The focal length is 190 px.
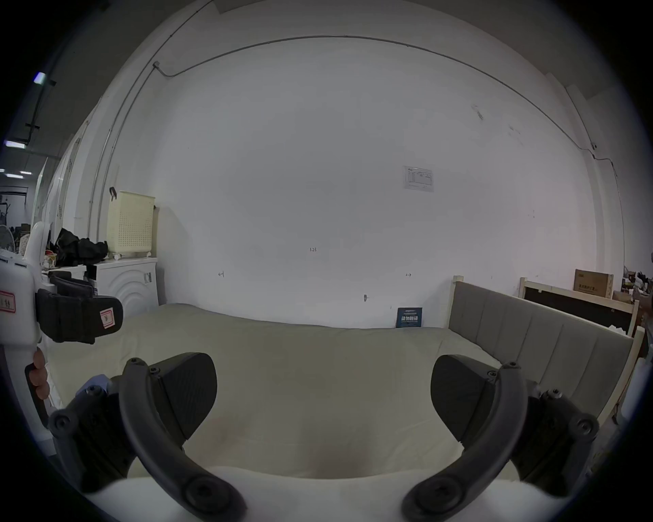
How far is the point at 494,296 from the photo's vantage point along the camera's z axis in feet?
2.23

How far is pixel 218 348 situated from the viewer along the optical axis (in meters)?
0.72

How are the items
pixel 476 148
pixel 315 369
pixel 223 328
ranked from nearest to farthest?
pixel 315 369 → pixel 223 328 → pixel 476 148

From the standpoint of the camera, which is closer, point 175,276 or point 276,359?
point 276,359

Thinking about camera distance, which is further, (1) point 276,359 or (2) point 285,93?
(2) point 285,93

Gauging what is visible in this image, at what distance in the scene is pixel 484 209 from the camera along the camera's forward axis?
3.638 feet

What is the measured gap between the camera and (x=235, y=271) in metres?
1.20

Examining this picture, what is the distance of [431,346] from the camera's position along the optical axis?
0.84 meters

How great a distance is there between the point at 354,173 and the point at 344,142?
23.8 centimetres

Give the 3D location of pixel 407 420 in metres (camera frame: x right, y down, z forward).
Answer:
(0.229, 0.452, 0.394)

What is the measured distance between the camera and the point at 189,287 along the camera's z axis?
4.027 ft

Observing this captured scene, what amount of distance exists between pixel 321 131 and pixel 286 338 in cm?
130.4

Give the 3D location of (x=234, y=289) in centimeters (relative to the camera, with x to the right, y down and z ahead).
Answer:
(-62.1, 18.6, 120.6)

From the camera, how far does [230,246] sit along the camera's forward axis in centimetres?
119.3

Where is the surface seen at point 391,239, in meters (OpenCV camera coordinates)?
(0.400, -0.140, 1.152)

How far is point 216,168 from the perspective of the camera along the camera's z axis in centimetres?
115.8

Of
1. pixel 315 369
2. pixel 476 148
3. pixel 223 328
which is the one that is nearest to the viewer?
pixel 315 369

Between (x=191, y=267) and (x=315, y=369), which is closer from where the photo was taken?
(x=315, y=369)

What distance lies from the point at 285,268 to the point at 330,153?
79.5cm

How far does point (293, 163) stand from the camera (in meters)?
1.14

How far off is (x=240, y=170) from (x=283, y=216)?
47.5 cm

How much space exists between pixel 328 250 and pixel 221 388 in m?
0.91

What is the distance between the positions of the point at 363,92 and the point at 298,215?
1098 mm
